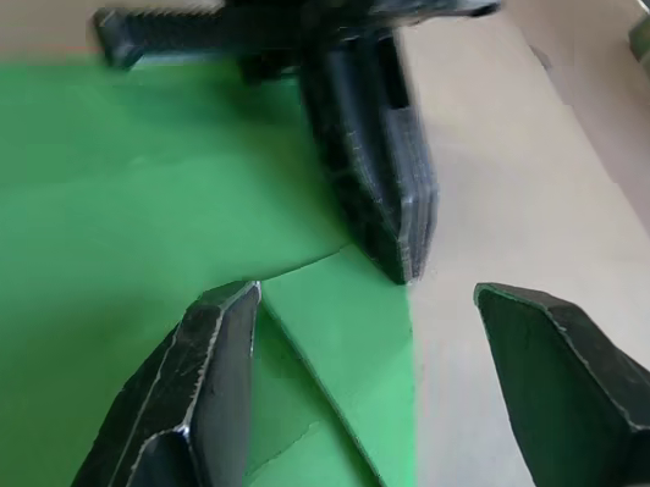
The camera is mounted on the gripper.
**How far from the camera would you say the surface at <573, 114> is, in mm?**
270 mm

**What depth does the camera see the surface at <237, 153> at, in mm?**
143 mm

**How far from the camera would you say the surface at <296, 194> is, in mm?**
147 mm

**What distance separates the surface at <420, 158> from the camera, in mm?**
135 mm

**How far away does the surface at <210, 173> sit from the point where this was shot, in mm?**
135 mm

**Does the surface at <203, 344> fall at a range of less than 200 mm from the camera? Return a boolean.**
True

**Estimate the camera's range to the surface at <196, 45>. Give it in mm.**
119 mm

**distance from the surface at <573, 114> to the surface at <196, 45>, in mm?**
233 mm

